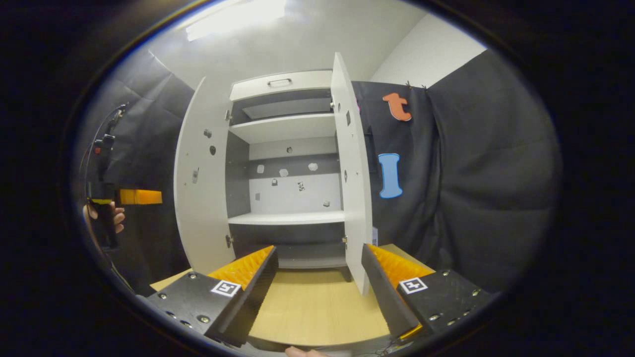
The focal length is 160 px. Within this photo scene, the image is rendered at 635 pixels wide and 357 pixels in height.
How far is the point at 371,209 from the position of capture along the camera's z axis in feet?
1.040

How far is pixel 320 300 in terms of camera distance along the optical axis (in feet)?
1.453

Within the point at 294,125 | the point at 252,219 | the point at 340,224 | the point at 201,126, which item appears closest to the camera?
the point at 201,126

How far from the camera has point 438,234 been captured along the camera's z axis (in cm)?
89.4

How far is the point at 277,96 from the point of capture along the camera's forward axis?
64.6 cm

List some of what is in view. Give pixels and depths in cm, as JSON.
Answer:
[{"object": "shoe cabinet", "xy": [287, 163], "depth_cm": 88.2}]

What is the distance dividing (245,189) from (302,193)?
32.3 cm

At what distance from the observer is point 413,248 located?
96.8cm

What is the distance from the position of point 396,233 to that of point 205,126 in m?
1.259

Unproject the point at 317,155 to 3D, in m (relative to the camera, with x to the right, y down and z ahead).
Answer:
(-0.007, -0.171, 0.889)

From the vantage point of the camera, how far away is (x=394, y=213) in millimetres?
954

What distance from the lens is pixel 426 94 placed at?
0.907 meters

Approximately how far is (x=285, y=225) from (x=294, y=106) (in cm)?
75.6

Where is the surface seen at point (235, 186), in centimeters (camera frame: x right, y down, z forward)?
(-40.3, 2.2, 70.4)

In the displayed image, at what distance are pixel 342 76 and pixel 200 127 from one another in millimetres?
508

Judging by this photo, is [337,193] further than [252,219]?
Yes

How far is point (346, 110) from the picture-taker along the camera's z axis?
389mm

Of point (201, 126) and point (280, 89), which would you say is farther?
point (280, 89)
